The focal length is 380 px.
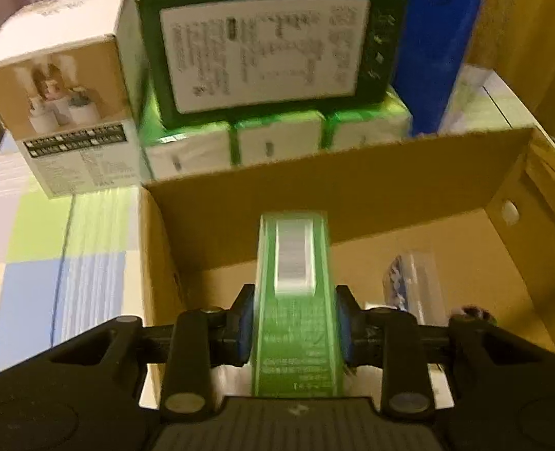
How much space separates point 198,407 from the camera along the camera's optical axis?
63 mm

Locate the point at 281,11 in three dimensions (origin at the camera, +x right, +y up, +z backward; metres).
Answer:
(0.001, 0.150, -0.239)

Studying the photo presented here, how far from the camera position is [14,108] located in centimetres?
27.6

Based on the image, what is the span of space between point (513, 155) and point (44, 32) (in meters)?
0.44

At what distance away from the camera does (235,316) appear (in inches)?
4.35

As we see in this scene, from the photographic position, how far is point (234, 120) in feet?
1.03

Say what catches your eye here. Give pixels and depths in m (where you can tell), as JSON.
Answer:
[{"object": "clear packet", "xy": [409, 279]}, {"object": "open cardboard box", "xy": [332, 177], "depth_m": 0.272}, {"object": "upright green pack", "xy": [292, 284], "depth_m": 0.124}]

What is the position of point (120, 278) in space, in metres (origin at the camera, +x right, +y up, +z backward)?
(-0.148, -0.051, -0.338)

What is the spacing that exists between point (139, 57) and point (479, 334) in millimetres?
372

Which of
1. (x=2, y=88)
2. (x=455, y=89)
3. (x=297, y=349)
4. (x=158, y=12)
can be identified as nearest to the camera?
(x=297, y=349)

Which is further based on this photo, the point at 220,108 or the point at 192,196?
the point at 220,108

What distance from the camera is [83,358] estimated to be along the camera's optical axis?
8.1 cm

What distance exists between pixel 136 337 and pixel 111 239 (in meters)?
0.30

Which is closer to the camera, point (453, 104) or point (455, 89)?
point (455, 89)

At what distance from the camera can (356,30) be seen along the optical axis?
0.857 feet

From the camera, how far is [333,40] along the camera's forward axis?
0.873ft

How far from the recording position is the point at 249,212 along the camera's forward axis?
0.925ft

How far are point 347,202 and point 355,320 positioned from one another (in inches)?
8.09
